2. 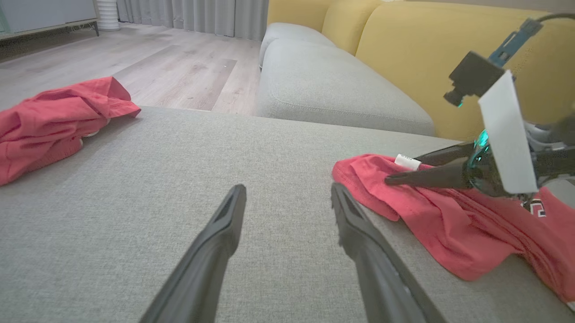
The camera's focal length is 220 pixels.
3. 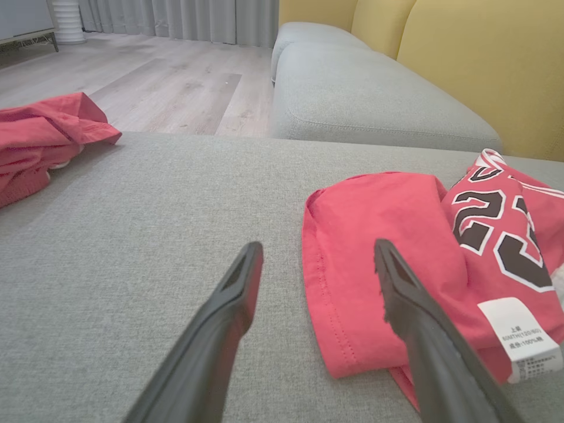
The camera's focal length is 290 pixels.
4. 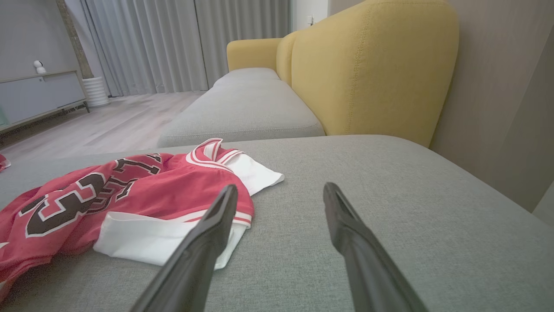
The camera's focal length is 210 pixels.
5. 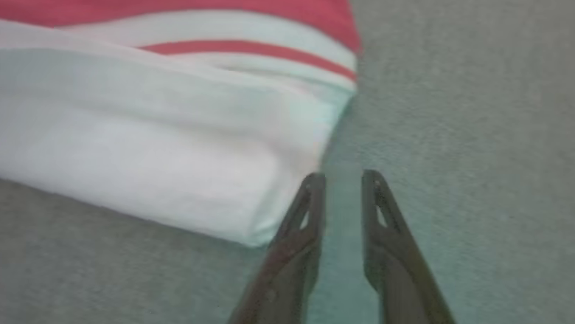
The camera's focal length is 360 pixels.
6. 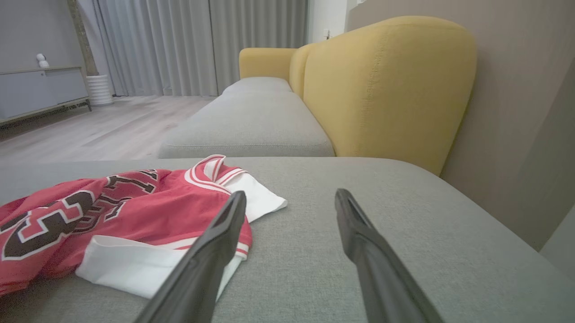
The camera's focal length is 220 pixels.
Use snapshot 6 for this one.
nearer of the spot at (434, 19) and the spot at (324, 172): the spot at (324, 172)
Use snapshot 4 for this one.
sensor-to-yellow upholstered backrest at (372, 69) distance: 55.2 cm
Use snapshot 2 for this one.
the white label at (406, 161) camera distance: 24.7 cm
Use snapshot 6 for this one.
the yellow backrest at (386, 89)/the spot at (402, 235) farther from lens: the yellow backrest at (386, 89)
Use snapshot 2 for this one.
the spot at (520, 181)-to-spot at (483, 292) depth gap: 6.3 cm
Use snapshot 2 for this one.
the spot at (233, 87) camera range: 156.9 cm
